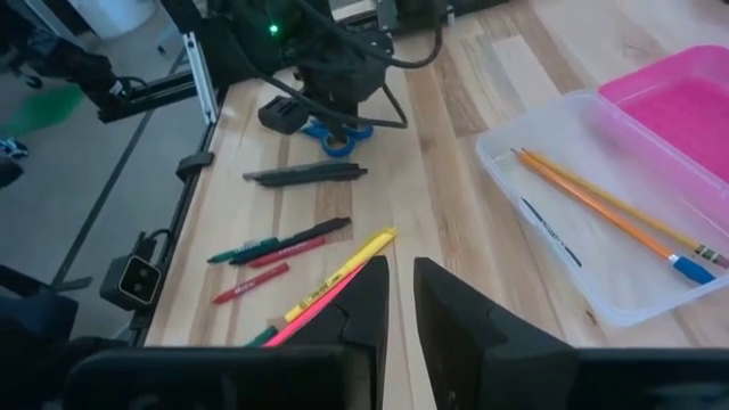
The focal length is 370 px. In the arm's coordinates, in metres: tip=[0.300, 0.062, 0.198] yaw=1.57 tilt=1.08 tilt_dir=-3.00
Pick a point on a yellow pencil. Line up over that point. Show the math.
Yellow pencil: pixel (654, 222)
Where the gripper would land: below the image
Gap right in the image ~ 0.187 m
Gap up in the image ~ 0.132 m
Image right, in the arm's axes = (cos(yaw), sin(yaw)) = (cos(1.57), sin(1.57)) = (0.001, 1.000)
Image up, in the arm's axes = (-sin(yaw), cos(yaw)) = (-1.000, 0.001)
Move = gap right * image right + gap up * image up = 0.187 * (0.001, 1.000) + 0.132 * (-1.000, 0.001) = (-0.132, 0.187) m
New position = tip + move = (0.300, 0.062) + (-0.132, 0.187) = (0.168, 0.249) m
Distance to move = sqrt((-0.132)**2 + 0.187**2) = 0.229 m
Already lined up (within 0.02 m)? 0.229 >= 0.02, so no
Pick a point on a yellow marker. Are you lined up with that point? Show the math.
Yellow marker: pixel (385, 235)
Where the gripper would land: below the image
Gap right in the image ~ -0.043 m
Gap up in the image ~ 0.163 m
Image right, in the arm's axes = (cos(yaw), sin(yaw)) = (cos(1.57), sin(1.57)) = (0.001, 1.000)
Image up, in the arm's axes = (-sin(yaw), cos(yaw)) = (-1.000, 0.001)
Move = gap right * image right + gap up * image up = -0.043 * (0.001, 1.000) + 0.163 * (-1.000, 0.001) = (-0.163, -0.043) m
New position = tip + move = (0.300, 0.062) + (-0.163, -0.043) = (0.137, 0.019) m
Distance to move = sqrt((-0.163)**2 + (-0.043)**2) = 0.169 m
Lined up (within 0.02 m)? 0.169 >= 0.02, so no
